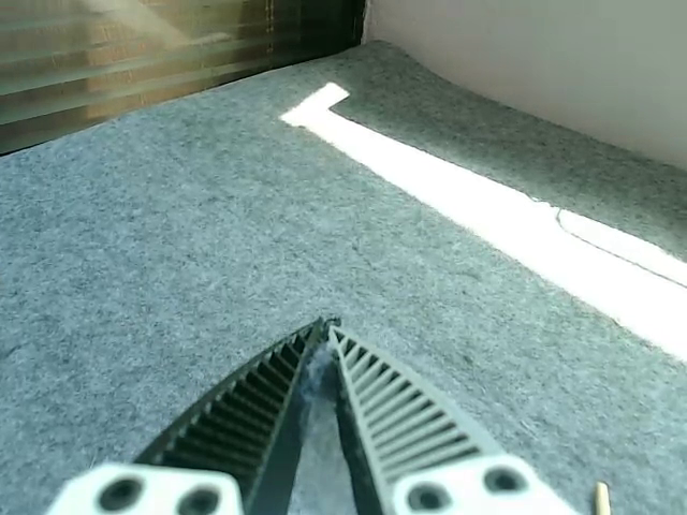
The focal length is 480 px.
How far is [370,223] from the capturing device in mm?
325

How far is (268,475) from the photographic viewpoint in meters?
0.087

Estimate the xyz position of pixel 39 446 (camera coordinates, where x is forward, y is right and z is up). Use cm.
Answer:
(20.1, -12.7, -7.9)

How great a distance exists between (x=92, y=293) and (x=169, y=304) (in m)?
0.042

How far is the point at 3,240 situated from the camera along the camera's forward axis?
29.0 centimetres

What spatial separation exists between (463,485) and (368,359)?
4.6 centimetres

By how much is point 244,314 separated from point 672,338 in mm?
235

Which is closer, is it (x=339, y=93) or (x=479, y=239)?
(x=479, y=239)

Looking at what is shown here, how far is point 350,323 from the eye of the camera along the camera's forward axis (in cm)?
26.0

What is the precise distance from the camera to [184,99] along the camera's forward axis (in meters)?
0.441

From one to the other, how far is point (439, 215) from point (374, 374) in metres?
0.238

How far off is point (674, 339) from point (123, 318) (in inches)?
11.70

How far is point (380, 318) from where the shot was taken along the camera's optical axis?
26.4cm

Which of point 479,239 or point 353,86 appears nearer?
point 479,239

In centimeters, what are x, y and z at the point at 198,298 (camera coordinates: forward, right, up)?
(26.7, -8.0, -2.3)

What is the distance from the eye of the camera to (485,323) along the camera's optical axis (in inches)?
10.48

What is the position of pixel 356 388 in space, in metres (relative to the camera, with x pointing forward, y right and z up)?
(0.108, 0.003, -0.029)

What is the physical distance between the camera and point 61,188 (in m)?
0.332

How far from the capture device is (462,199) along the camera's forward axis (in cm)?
35.3

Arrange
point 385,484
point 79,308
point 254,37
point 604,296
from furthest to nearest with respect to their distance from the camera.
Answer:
1. point 254,37
2. point 604,296
3. point 79,308
4. point 385,484

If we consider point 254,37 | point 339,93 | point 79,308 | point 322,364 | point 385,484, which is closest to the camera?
point 385,484

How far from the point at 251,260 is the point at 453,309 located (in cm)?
12.2

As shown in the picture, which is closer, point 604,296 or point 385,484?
point 385,484
